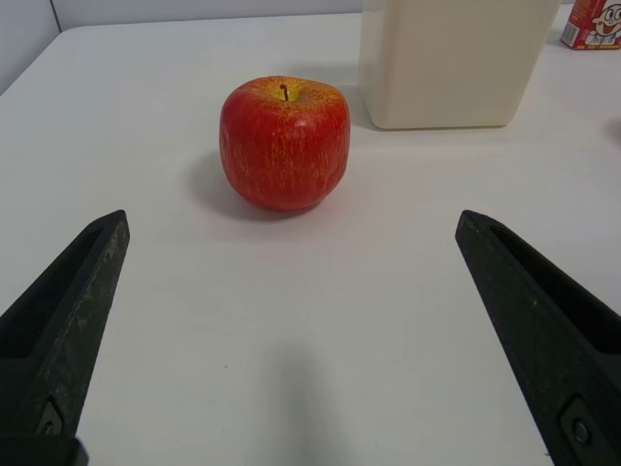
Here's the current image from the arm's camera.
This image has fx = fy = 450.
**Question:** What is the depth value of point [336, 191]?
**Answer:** 0.293 meters

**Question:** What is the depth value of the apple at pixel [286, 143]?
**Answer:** 0.227 meters

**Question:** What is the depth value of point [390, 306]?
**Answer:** 0.222 meters

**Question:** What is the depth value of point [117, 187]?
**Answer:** 0.287 meters

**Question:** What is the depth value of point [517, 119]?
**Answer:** 0.373 meters

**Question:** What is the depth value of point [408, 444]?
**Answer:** 0.172 meters

